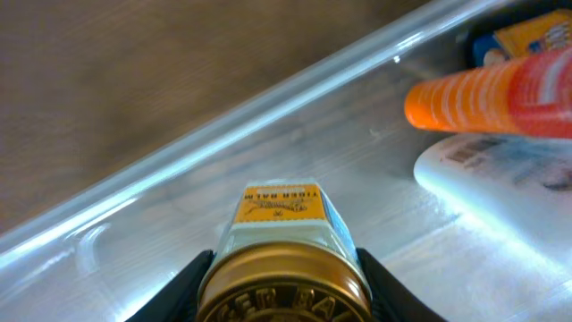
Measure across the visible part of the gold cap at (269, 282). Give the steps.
Actual span: about 3.6 cm
Edge pixels: (203, 282), (360, 282)
Apparent span = 360 - 203 = 157 px
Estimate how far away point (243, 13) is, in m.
0.162
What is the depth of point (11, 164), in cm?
17.0
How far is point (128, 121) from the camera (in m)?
0.169
